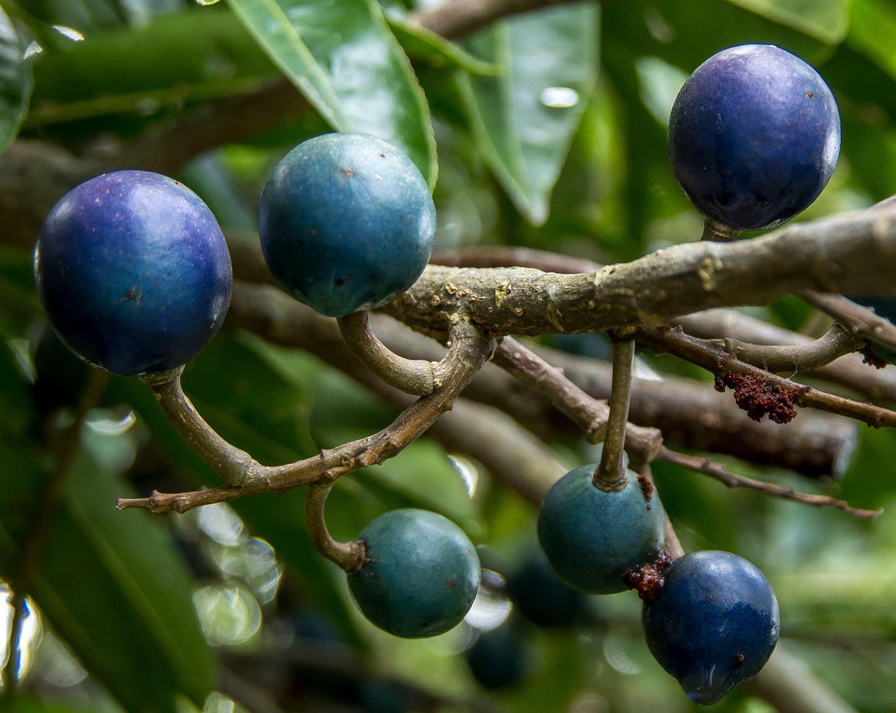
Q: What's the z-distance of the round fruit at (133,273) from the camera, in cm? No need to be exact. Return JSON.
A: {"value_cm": 10}
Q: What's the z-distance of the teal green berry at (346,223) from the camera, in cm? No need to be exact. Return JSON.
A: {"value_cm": 10}
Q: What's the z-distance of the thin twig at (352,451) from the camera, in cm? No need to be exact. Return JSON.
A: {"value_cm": 11}
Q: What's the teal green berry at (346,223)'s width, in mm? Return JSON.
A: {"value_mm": 14}
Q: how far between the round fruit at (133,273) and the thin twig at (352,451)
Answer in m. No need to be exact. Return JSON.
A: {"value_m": 0.02}
